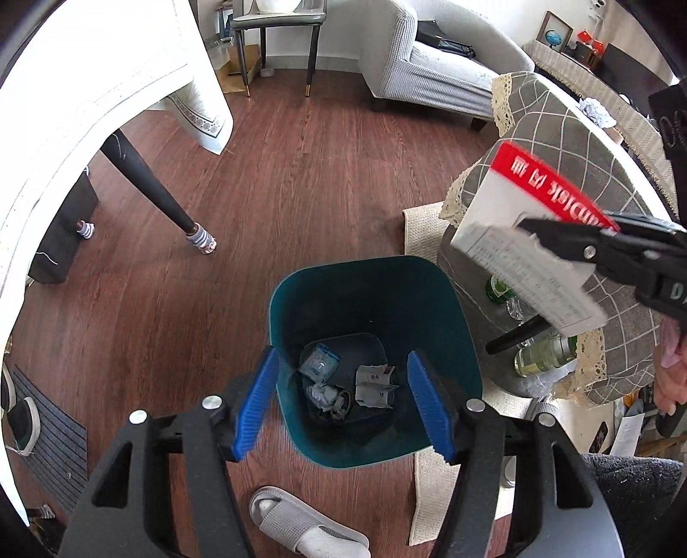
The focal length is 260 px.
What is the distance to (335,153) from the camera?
824 millimetres

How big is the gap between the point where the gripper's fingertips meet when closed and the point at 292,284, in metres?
0.181

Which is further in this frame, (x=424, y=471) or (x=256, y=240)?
(x=256, y=240)

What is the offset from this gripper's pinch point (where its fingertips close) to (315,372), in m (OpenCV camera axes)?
(-0.049, 0.137, 0.364)

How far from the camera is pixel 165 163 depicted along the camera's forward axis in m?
0.747

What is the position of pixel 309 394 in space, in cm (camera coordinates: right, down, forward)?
(-6.1, 21.0, 47.3)

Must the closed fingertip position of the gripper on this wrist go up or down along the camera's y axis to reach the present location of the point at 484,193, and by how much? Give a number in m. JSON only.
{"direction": "up", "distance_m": 0.080}

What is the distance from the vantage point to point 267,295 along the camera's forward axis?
582mm

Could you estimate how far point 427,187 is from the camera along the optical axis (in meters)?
0.802

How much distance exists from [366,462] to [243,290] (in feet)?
1.539

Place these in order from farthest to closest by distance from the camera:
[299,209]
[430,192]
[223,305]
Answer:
[430,192] → [299,209] → [223,305]

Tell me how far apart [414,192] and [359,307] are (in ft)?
1.686

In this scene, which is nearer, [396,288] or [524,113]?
[524,113]

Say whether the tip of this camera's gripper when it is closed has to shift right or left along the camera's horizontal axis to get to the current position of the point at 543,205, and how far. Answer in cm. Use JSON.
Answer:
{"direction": "right", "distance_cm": 9.5}

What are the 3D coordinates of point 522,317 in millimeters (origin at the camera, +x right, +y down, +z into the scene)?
(386, 70, 465)

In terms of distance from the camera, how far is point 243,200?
69.2 centimetres

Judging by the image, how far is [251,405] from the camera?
79 millimetres

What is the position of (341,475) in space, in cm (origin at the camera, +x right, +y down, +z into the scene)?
(0.1, 38.5, 43.1)

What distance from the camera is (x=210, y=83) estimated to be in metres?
0.263

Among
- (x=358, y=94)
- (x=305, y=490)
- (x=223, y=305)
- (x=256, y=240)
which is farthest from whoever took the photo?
(x=358, y=94)

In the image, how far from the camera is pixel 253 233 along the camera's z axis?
64.9cm

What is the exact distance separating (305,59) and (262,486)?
1.925 m

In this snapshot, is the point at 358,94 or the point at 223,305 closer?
the point at 223,305

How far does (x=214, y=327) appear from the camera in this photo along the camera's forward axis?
0.535 m

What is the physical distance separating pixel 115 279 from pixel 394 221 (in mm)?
820

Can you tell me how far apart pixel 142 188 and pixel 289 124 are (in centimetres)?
72.9

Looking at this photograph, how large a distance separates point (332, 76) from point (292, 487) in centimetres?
177.6
